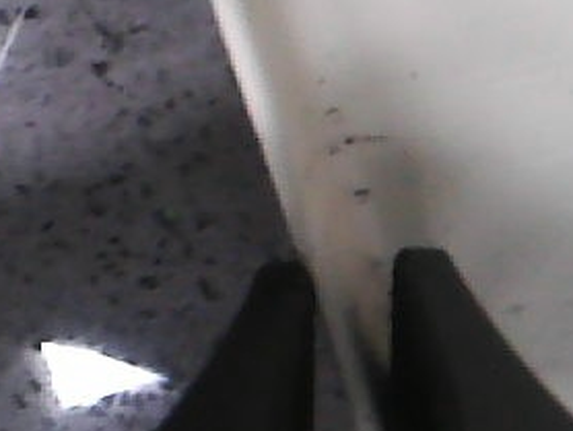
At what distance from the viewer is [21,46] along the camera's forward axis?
141 mm

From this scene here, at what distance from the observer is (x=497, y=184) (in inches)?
5.34

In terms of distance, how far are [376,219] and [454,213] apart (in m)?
0.011

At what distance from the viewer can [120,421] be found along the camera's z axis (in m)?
0.150

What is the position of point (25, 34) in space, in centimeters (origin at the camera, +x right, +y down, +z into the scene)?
(-3.6, -2.5, 14.1)

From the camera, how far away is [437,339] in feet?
0.317

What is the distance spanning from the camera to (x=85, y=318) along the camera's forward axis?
0.485 feet

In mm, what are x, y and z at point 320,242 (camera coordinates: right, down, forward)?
(5, 4, 139)

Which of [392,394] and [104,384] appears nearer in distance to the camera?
[392,394]

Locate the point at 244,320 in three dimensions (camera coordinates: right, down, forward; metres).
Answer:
(-0.004, 0.010, 0.098)

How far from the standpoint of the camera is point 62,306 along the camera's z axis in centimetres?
14.8

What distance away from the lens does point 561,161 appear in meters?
0.134

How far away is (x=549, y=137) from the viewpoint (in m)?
0.134

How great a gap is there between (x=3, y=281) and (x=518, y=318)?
2.80 inches

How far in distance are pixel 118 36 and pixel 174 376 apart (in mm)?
48

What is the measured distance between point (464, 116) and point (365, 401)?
0.040 metres

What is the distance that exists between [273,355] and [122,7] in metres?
0.065

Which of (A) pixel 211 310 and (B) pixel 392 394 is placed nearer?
(B) pixel 392 394

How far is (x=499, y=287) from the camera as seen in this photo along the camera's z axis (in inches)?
5.43

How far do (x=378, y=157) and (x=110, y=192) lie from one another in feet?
0.123
